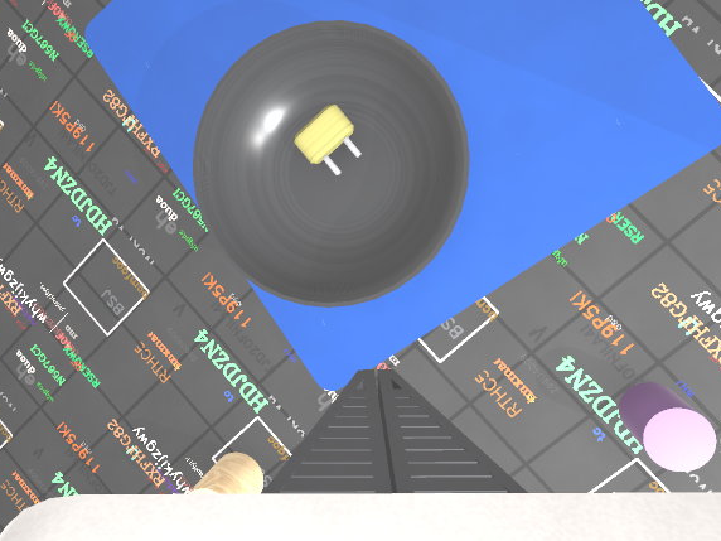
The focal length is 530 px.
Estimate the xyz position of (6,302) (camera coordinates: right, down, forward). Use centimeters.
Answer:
(-30.6, 2.7, 44.4)

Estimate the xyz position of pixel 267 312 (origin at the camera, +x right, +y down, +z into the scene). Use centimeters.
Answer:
(-7.2, 3.2, 40.5)

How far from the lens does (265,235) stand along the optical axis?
37.7cm

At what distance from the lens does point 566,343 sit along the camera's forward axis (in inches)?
14.59

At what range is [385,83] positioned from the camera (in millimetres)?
351

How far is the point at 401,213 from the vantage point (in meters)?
0.369

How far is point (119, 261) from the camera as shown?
0.421 metres

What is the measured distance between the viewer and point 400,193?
0.372m

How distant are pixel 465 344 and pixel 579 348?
0.246ft

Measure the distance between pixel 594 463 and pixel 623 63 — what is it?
0.268 m

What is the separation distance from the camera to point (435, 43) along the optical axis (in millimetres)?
362

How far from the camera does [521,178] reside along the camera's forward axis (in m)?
0.363
